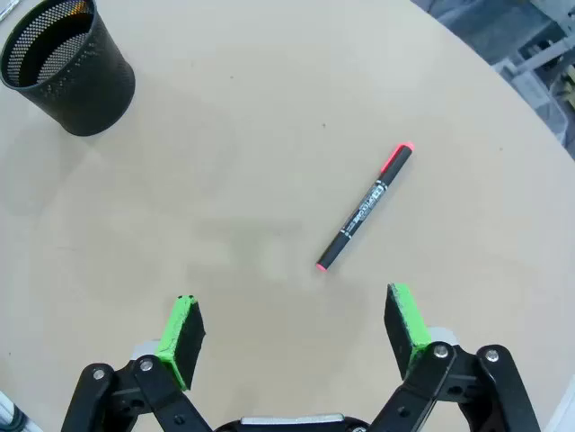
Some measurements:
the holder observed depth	14.5 cm
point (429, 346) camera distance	9.2 cm
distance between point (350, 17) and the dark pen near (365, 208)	19.5 cm
